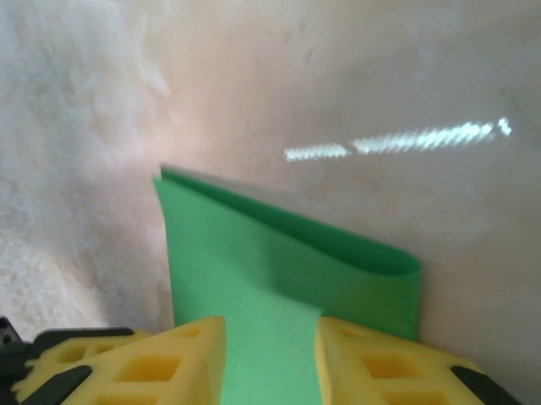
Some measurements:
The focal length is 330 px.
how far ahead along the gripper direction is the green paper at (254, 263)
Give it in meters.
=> That'd be 0.012 m.
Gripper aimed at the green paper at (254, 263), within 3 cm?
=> Yes.
